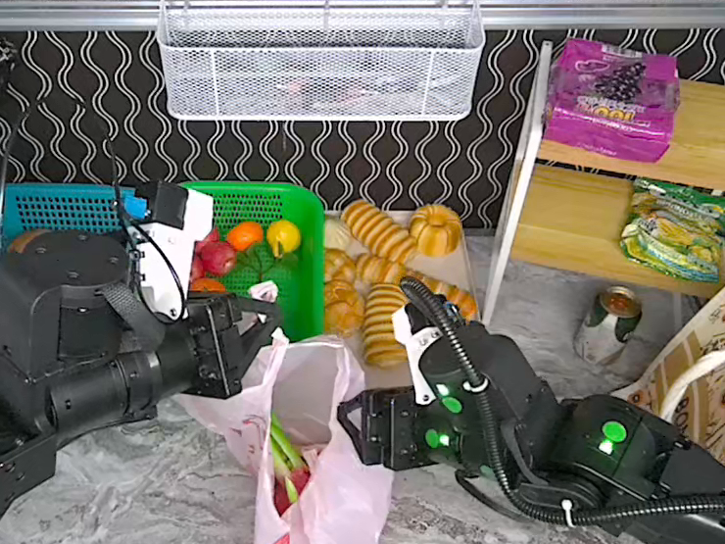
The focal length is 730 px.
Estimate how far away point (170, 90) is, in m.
0.911
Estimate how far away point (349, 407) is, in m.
0.662
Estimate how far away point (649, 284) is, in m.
0.986
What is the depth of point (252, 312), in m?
0.535
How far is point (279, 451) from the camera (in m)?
0.817
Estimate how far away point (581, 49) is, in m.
0.884
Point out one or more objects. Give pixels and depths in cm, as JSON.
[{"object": "green apple tea snack bag", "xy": [678, 230], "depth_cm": 97.4}, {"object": "braided pale bread", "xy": [341, 269], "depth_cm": 113.1}, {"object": "yellow lemon", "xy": [282, 236], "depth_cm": 115.9}, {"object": "yellow pumpkin shaped bread", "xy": [436, 230], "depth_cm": 118.1}]
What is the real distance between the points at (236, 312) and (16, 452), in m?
0.162
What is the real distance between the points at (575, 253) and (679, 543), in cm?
58.0
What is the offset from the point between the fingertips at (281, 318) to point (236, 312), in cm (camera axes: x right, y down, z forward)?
-2.8, -0.5, -8.9
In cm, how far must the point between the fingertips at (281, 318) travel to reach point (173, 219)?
12.2
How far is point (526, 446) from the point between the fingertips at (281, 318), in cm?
20.2
